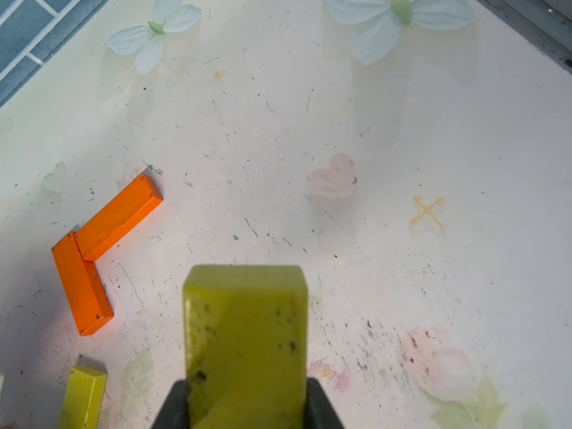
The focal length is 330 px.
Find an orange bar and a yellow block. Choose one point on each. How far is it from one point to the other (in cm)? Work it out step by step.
Orange bar: pixel (133, 203), depth ≈ 30.2 cm
Yellow block: pixel (245, 304), depth ≈ 7.6 cm
Difference in the image plane ≈ 9.9 cm
Depth difference = 30.2 - 7.6 = 22.6 cm
Total distance = √(difference in the image plane² + depth difference²) = √(9.9² + 22.6²) = 24.7 cm
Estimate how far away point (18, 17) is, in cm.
39.6
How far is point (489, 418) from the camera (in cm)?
19.0
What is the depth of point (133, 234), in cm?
31.2
